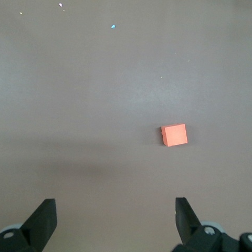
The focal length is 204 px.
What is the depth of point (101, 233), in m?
0.69
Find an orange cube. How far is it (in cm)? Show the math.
Pixel: (174, 134)
Edge pixels: (172, 125), (176, 145)
Size in the image = √((176 - 172)² + (145 - 125)²) = 20 px
Physical size ≈ 6.2 cm
Distance from the camera = focal length × physical size / size in the image = 204 × 6.2 / 20 = 63.2 cm
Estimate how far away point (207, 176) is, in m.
0.68
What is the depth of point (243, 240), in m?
0.10
